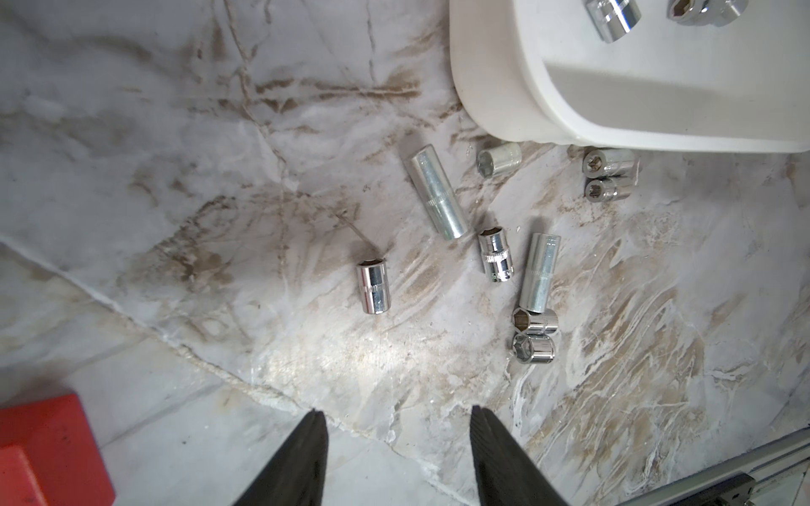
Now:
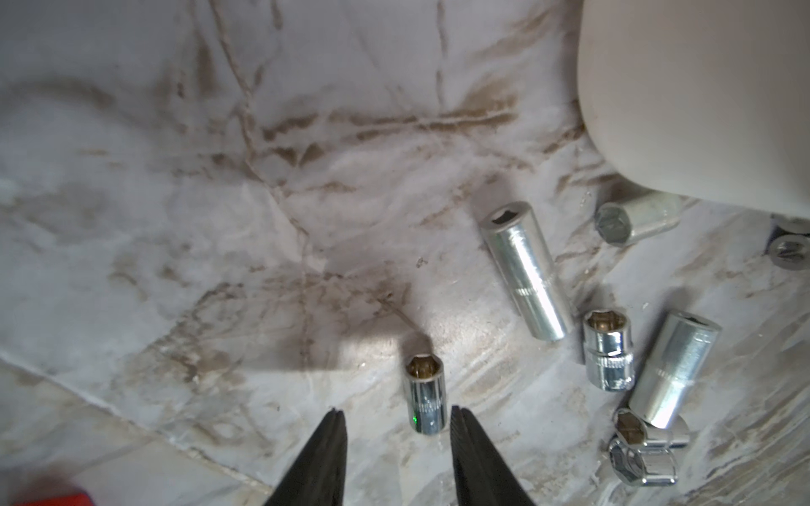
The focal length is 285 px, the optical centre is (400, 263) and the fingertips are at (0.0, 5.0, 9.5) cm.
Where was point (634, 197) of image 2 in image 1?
[495, 146]
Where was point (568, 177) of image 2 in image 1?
[457, 135]
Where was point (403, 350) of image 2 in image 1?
[356, 257]
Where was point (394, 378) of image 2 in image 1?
[351, 280]
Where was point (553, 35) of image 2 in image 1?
[437, 47]
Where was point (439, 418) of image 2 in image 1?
[385, 300]
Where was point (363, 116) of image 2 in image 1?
[323, 83]
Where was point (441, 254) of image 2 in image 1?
[379, 183]
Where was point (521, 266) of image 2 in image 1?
[428, 181]
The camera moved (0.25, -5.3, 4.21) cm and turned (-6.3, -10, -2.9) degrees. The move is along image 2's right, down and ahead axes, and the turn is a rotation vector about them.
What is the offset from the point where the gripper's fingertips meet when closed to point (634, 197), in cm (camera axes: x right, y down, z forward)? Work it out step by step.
In image 1: (495, 146)
Lens distortion: small, but non-square pixels can throw off triangulation
Estimated depth ~ 9.8 cm
Right of the camera = (x - centre x) * depth / focal length = (634 - 400) * 9.8 / 285 = 8.0 cm
Down from the camera = (y - centre y) * depth / focal length = (197 - 263) * 9.8 / 285 = -2.3 cm
Offset = (right, down, depth) - fingertips = (8.0, -2.3, 9.8) - (0.0, 5.0, 9.5) = (8.0, -7.3, 0.3) cm
Between the fingers? no
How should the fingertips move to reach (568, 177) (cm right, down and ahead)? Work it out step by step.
In image 1: (457, 135)
Lens distortion: small, but non-square pixels can throw off triangulation
Estimated depth ~ 10.1 cm
Right of the camera ~ 6.0 cm
Down from the camera ~ -2.9 cm
Offset = (right, down, depth) - fingertips = (6.0, -2.9, 10.1) - (0.0, 5.0, 9.5) = (6.0, -7.9, 0.6) cm
Between the fingers? no
